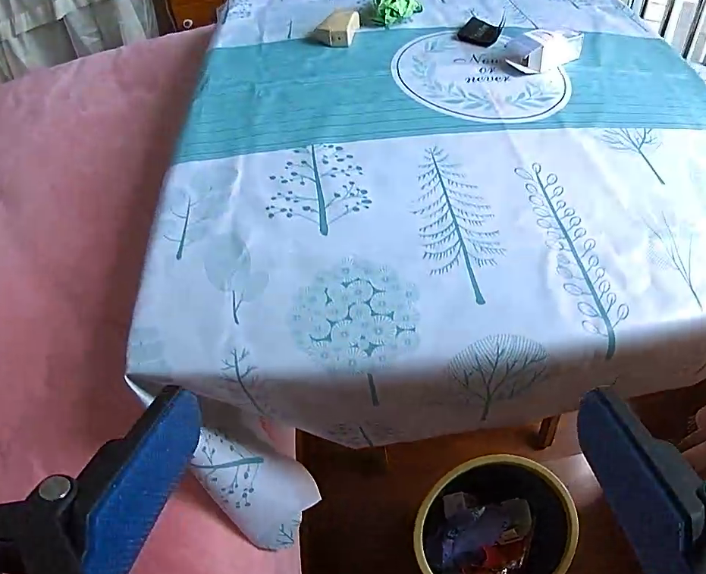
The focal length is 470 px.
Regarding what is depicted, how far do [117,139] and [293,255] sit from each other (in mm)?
509

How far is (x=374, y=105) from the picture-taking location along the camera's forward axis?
42.9 centimetres

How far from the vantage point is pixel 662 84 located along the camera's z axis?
44.1 cm

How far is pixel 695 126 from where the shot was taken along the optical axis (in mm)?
395

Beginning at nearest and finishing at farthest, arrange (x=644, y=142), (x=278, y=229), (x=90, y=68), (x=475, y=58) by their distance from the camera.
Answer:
(x=278, y=229), (x=644, y=142), (x=475, y=58), (x=90, y=68)

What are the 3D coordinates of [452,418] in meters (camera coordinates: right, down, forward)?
(0.077, 0.104, 0.352)

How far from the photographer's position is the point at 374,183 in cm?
36.9

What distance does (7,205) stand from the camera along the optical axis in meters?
0.603

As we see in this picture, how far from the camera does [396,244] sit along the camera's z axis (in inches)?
13.08

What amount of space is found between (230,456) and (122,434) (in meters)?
0.139

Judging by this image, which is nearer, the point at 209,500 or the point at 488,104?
the point at 209,500

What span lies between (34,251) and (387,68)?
52.7cm

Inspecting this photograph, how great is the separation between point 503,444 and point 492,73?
27.44 inches

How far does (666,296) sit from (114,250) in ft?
1.925

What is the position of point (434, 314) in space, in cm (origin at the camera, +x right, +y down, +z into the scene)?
(5.2, 1.8, 30.0)

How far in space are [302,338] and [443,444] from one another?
2.203ft

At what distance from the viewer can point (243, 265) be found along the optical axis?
13.11 inches

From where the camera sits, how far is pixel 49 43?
1.199 metres

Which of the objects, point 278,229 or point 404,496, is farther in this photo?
point 404,496

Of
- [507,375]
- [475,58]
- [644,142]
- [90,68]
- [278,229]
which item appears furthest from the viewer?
[90,68]

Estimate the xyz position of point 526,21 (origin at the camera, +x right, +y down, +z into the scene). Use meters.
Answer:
(0.234, -0.362, 0.531)

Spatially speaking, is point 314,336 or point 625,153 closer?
point 314,336

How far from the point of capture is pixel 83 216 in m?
0.568
